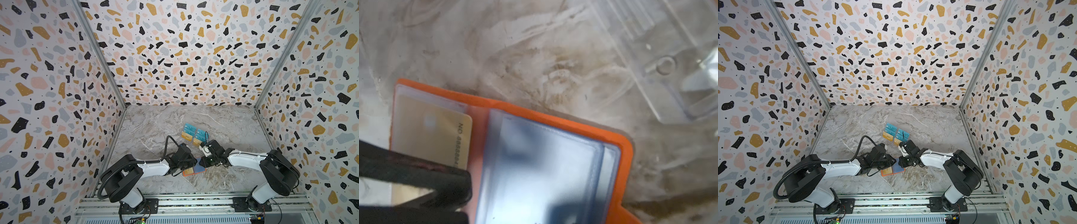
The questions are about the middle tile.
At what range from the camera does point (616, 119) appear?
87 millimetres

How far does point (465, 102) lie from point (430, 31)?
67mm

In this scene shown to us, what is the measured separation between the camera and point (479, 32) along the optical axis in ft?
0.414

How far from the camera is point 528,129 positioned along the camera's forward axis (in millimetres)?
104

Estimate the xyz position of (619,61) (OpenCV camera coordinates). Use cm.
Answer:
(3.6, -2.1, 8.6)

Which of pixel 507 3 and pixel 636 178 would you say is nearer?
pixel 636 178

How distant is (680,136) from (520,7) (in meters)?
0.098

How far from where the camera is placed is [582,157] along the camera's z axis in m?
0.091

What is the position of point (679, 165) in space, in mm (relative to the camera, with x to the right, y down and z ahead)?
(57, 20, 75)

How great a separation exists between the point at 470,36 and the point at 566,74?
68mm

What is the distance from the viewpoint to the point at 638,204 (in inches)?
3.28

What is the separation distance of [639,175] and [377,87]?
8.38 inches

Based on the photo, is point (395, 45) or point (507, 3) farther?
point (395, 45)

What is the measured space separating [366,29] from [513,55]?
0.520ft

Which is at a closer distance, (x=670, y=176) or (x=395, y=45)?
(x=670, y=176)

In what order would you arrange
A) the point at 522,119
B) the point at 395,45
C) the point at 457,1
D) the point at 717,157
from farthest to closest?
the point at 395,45, the point at 457,1, the point at 522,119, the point at 717,157

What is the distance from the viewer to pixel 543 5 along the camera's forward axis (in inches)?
4.11

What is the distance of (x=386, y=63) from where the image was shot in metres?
0.178

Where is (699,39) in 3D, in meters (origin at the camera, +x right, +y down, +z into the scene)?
(0.061, -0.026, 0.072)

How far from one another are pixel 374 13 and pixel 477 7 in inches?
4.57

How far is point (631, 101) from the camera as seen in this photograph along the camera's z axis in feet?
0.276

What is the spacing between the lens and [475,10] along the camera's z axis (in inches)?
5.02

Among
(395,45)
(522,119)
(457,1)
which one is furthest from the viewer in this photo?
(395,45)
